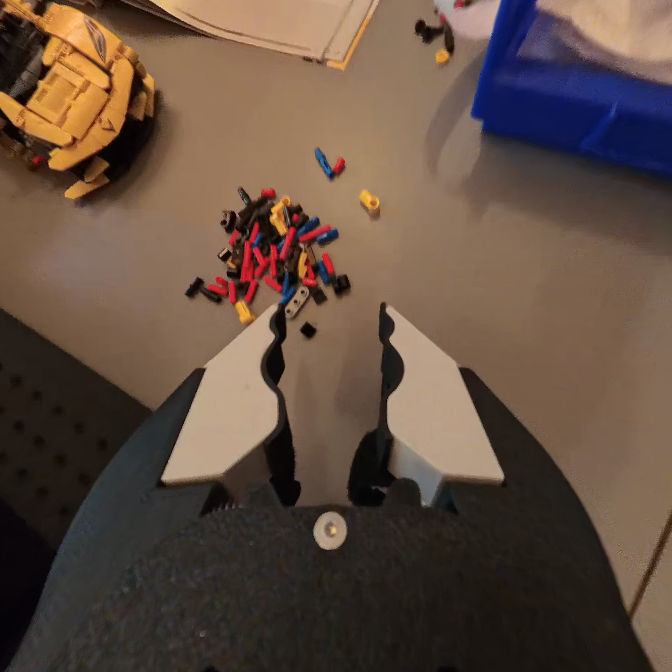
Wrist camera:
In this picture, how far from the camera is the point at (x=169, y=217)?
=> 223 millimeters
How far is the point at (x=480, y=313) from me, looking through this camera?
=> 174 millimeters
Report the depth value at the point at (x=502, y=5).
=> 121 millimeters
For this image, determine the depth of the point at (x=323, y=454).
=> 177 millimeters
